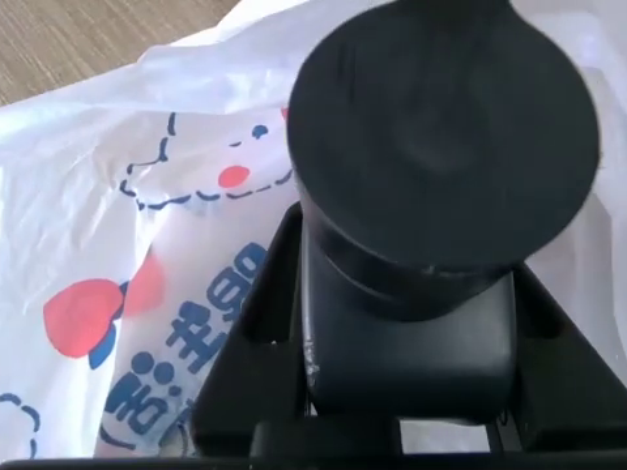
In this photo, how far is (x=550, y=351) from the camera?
0.076m

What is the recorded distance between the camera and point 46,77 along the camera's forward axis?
213 millimetres

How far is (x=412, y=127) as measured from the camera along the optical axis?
0.161ft

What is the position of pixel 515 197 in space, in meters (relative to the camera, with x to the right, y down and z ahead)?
(0.023, -0.004, 0.047)

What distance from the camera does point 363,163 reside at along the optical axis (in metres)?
0.049

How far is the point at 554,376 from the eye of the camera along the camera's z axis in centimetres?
7.2

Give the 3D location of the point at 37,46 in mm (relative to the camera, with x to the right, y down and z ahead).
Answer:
(-134, -92, 217)

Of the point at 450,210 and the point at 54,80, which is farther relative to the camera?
the point at 54,80

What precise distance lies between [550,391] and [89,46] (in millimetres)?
241

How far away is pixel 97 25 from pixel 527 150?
9.27 inches

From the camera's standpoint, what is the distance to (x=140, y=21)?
219 mm

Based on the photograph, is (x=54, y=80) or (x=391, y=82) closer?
(x=391, y=82)

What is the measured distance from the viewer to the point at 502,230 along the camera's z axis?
0.152 feet

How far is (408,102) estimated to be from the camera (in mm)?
50

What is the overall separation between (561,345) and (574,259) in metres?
0.099

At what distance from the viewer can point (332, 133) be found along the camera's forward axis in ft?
0.169

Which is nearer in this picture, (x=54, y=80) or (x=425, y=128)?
(x=425, y=128)

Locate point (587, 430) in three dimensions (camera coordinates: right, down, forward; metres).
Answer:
(0.044, 0.031, 0.065)

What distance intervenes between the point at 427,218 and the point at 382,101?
0.016 metres
